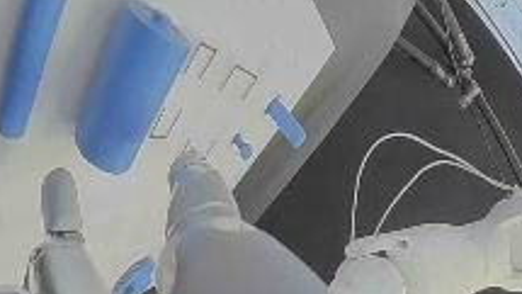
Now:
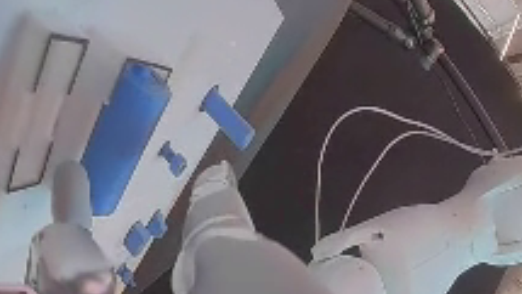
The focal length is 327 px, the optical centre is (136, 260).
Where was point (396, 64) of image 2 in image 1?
[437, 101]
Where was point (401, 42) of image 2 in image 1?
[442, 80]
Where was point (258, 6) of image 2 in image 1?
[314, 33]
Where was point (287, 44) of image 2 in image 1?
[337, 69]
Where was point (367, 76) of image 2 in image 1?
[408, 107]
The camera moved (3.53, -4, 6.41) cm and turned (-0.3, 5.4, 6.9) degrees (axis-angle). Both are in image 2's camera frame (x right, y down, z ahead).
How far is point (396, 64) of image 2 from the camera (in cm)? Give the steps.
Same point in image 1: (437, 101)
Lens distortion: too large to triangulate
Depth ≈ 52.7 cm
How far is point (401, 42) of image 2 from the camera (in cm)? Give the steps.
Same point in image 1: (442, 80)
Lens distortion: too large to triangulate
Depth ≈ 49.2 cm
